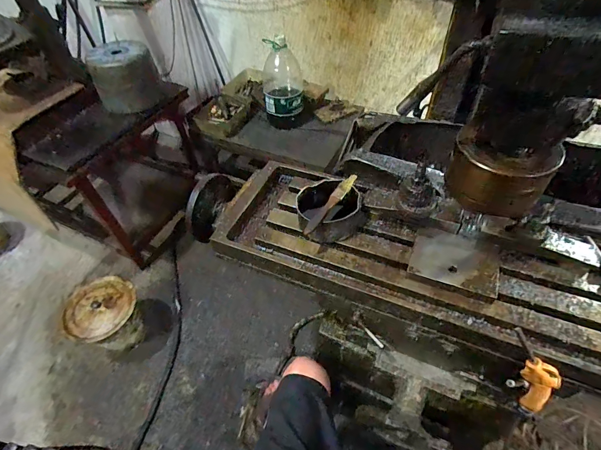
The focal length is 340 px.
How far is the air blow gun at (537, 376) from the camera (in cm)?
49.0
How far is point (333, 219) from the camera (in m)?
0.567
